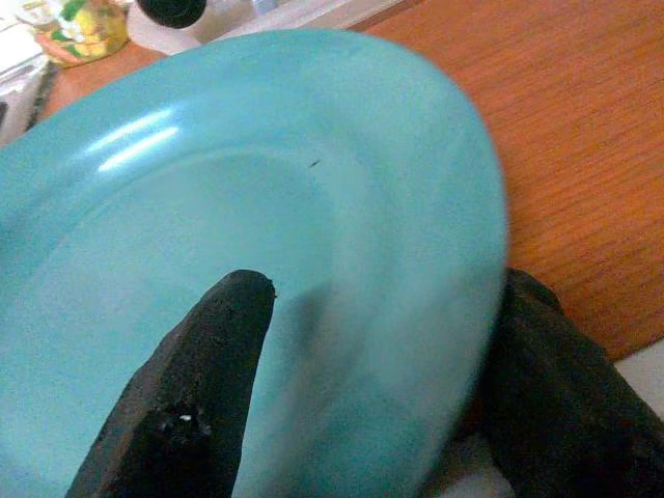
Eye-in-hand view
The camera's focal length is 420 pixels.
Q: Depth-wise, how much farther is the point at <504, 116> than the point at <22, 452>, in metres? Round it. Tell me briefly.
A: The point at <504, 116> is farther by 0.04m.
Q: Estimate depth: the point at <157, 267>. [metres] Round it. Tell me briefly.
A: 0.15m.
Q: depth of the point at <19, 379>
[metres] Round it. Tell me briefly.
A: It's 0.14m away.
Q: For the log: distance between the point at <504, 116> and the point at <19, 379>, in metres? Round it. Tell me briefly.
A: Best guess: 0.19m.
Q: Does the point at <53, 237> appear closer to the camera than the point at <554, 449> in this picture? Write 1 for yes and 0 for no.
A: 0
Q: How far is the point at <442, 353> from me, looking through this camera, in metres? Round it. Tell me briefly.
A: 0.07m or so.
